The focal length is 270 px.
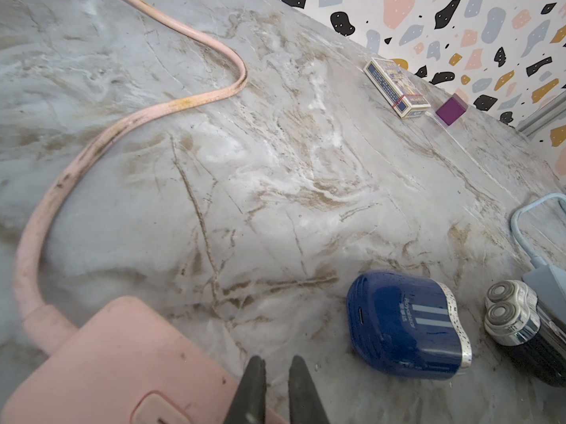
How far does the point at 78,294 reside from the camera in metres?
0.106

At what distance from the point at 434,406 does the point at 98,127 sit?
0.248 meters

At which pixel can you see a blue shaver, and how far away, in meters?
(407,325), 0.140 meters

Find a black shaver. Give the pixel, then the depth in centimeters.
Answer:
(526, 333), 19.6 centimeters

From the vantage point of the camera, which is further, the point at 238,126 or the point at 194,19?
the point at 194,19

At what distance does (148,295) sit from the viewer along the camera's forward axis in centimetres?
11.8

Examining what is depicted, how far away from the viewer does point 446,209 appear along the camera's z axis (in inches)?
11.45

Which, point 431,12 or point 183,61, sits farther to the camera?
point 431,12

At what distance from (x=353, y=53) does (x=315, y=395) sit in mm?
424

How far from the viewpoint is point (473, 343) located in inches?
8.08

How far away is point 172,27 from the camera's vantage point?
223 millimetres

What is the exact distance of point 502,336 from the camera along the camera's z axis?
204 millimetres

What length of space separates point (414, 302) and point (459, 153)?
327 millimetres

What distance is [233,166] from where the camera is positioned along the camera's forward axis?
17.9 centimetres

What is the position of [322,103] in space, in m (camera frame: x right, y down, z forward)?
(0.041, -0.104, 0.279)

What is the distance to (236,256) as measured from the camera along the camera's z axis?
0.148 m

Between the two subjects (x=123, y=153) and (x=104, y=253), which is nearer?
(x=104, y=253)

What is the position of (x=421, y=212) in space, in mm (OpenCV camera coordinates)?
(135, 1, 263)

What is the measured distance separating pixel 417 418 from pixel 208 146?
199 millimetres
